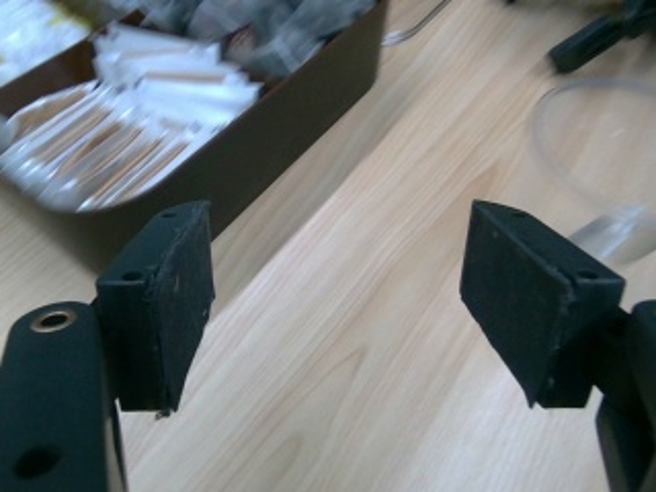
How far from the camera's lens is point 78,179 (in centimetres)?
19.5

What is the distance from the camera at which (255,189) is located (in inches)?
9.84

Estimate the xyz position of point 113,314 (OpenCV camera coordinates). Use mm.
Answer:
(-35, 11, 72)

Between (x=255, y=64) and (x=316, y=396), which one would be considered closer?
(x=316, y=396)

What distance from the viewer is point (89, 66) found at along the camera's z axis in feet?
0.85

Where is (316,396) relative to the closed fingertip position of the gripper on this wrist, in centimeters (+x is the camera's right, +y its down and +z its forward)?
(-1.0, 6.0, 8.5)

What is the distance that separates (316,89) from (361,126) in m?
0.05

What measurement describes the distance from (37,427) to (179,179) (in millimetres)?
150

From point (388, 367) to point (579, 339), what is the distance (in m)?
0.14

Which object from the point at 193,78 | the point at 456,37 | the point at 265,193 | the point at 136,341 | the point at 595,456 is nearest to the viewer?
the point at 136,341

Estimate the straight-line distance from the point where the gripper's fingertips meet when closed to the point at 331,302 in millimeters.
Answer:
112

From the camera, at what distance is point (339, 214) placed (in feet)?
0.83

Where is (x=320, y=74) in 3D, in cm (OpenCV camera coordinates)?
(-0.4, -9.4, 24.3)

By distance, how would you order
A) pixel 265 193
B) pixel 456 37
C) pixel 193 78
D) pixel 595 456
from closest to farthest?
1. pixel 595 456
2. pixel 193 78
3. pixel 265 193
4. pixel 456 37

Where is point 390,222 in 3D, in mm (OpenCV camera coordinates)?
(35, -13, 252)

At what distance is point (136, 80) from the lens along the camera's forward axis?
23.1cm

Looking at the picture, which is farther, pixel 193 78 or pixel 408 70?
pixel 408 70

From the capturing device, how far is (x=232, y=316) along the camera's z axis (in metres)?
0.22

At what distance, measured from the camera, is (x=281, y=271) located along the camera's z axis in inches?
9.13

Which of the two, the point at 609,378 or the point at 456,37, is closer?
the point at 609,378

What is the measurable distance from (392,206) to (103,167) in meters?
0.15

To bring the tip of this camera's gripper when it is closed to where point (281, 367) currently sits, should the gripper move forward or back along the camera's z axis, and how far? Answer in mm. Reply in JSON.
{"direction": "forward", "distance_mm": 92}

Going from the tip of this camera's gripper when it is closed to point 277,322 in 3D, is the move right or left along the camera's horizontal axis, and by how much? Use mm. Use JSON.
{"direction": "left", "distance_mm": 30}

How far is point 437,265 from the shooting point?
238 millimetres

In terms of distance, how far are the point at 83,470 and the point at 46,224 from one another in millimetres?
187

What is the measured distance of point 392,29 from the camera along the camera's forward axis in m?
0.35

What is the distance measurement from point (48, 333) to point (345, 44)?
22.6 cm
